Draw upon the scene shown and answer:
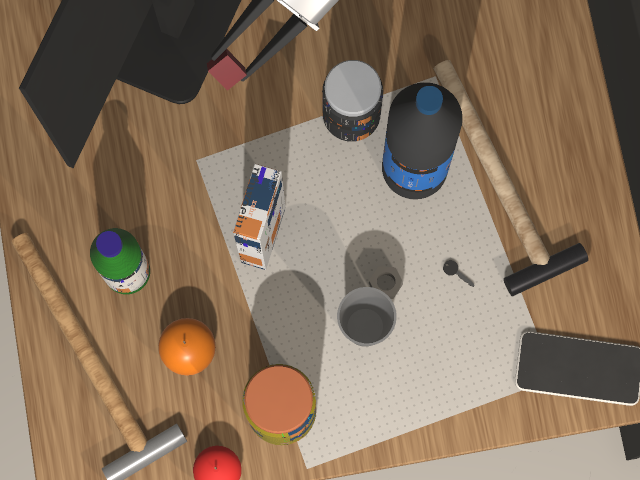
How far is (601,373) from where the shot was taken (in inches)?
81.05

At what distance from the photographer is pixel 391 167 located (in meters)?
2.02

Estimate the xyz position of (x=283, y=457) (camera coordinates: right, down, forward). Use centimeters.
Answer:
(-4.7, 27.8, 204.7)

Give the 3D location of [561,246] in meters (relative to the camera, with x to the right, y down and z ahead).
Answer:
(0.317, 0.009, 2.102)

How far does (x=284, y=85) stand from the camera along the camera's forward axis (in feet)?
7.05

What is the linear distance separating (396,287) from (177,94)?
0.39 m

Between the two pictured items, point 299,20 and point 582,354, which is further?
point 582,354

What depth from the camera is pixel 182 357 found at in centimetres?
201.0

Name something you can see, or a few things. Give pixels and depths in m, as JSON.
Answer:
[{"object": "bottle", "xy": [120, 261], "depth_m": 1.949}]

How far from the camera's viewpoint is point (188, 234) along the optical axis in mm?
2108

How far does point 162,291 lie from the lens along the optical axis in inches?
82.37

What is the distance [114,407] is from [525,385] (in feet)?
1.73

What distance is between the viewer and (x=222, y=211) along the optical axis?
2.11 m

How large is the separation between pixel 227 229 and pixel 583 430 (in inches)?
20.87

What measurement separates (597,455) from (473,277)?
3.284ft

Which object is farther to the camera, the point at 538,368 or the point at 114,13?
the point at 538,368

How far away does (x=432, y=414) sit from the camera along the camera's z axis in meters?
2.06
